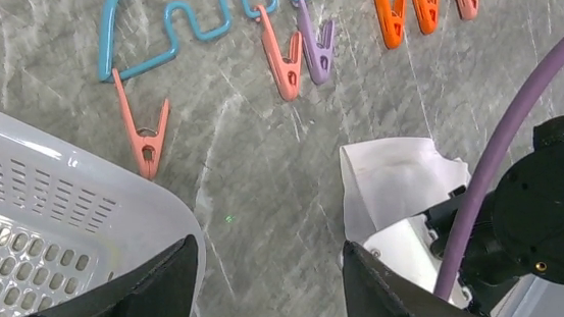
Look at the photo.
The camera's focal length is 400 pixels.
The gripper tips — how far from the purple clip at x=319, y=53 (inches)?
Roughly 9.7 in.
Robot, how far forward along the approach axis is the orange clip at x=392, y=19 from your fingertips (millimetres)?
301 mm along the approach axis.
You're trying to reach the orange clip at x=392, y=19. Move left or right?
My answer: right.
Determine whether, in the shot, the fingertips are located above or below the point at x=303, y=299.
In the shot, the fingertips are above the point at x=303, y=299.
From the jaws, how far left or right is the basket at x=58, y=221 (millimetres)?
For the basket at x=58, y=221: 132 mm to the left.
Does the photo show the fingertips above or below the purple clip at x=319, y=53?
The fingertips appear below the purple clip at x=319, y=53 in the photo.
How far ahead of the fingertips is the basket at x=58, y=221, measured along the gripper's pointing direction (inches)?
2.4 in in the pointing direction.
